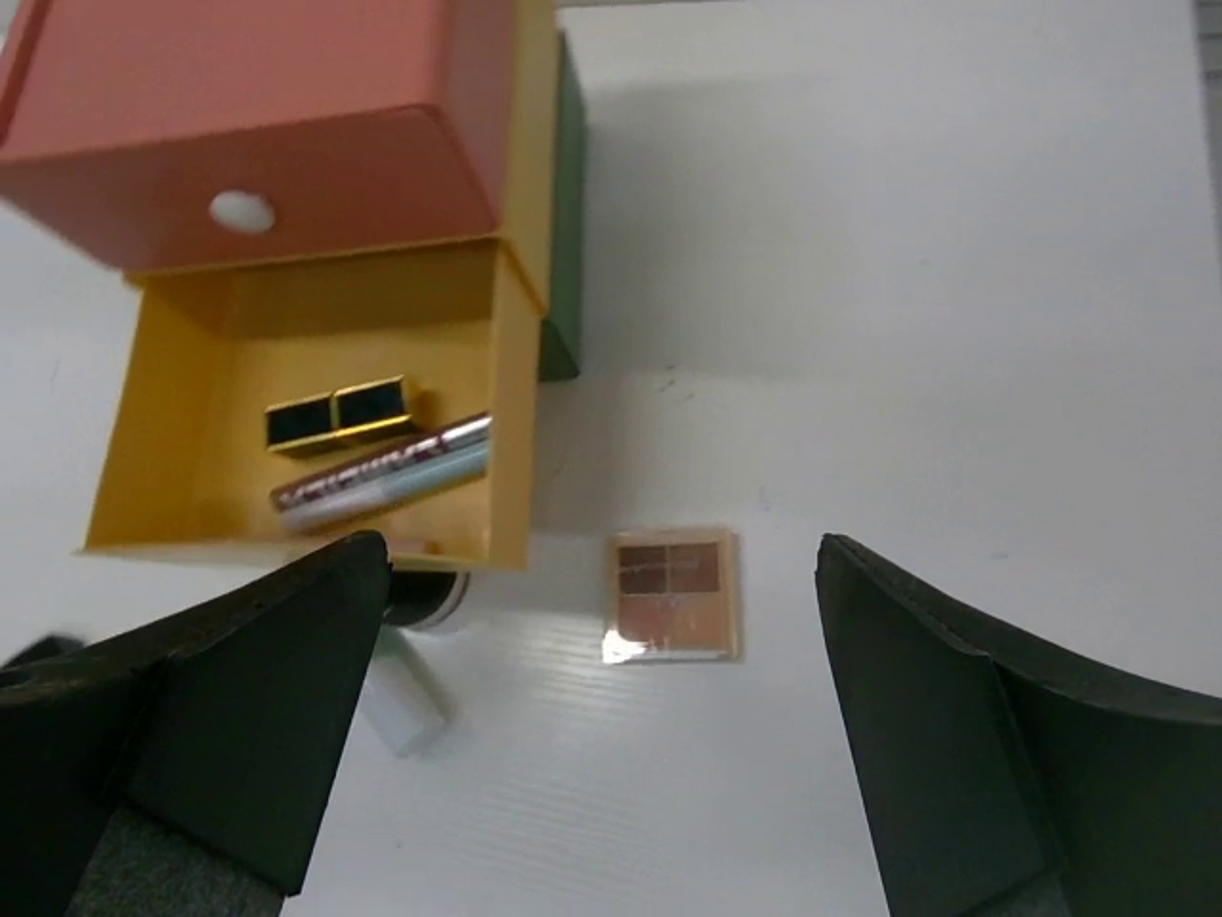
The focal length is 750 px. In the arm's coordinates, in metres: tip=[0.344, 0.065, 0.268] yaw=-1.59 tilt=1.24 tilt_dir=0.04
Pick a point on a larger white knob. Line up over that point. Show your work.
Larger white knob: pixel (239, 211)
Going straight down, the gripper lands at: (711, 664)
Offset right in the picture ≈ -0.157 m
Offset up in the picture ≈ 0.152 m
Picture right, in the arm's axes = (cos(yaw), sin(yaw)) = (cos(-1.59), sin(-1.59)) = (-0.019, -1.000)
Picture up, in the arm's axes = (-sin(yaw), cos(yaw)) = (1.000, -0.019)
Move = offset right * picture right + offset up * picture up = -0.157 * (-0.019, -1.000) + 0.152 * (1.000, -0.019) = (0.155, 0.154) m
New position = tip + move = (0.344, 0.065) + (0.155, 0.154) = (0.499, 0.219) m
Distance to move = sqrt(0.155^2 + 0.154^2) = 0.218 m
Lined up to begin with (within 0.02 m)? 0.218 >= 0.02, so no
